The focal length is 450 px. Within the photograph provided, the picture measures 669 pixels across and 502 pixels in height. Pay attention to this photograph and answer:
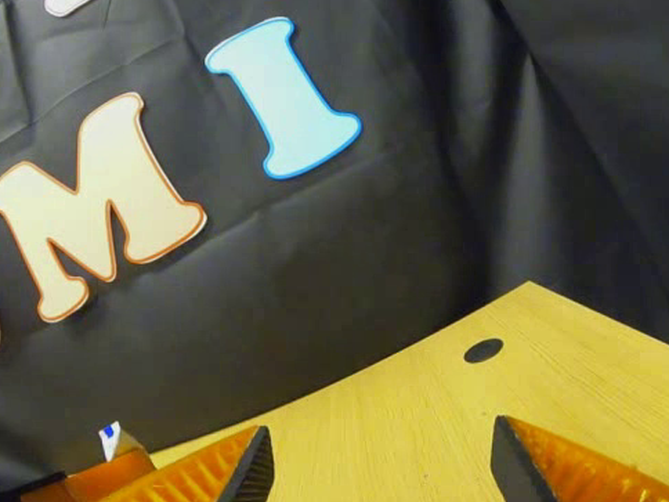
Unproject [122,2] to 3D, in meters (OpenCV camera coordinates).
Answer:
(-0.441, -0.558, 0.684)

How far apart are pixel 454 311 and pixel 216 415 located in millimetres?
458

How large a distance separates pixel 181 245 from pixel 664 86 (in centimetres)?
77.7

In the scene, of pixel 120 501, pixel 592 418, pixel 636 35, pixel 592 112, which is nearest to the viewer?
pixel 120 501

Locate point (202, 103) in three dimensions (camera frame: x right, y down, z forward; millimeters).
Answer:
(-227, -281, 691)

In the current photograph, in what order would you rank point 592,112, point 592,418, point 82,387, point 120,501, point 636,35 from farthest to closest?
point 82,387 → point 592,112 → point 636,35 → point 592,418 → point 120,501

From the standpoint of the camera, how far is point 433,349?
0.628m

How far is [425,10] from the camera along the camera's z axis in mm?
674

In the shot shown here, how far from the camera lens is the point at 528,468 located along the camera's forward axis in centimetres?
10.3

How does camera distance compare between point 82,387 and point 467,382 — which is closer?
point 467,382

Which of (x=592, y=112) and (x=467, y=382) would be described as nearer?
(x=467, y=382)

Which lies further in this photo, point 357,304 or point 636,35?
point 357,304

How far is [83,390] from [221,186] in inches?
19.76

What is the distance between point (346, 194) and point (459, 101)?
0.264m

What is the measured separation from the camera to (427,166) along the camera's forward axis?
684 mm

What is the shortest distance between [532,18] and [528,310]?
21.86 inches

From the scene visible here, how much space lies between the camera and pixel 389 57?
675 millimetres

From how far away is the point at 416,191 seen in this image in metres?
0.685

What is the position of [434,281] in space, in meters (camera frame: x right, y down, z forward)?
(0.160, 0.056, 0.697)

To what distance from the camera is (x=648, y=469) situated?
21.8 centimetres

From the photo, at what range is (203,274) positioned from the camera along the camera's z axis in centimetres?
68.7

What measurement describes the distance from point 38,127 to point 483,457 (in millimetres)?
901

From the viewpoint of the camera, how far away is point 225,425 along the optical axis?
2.353 feet
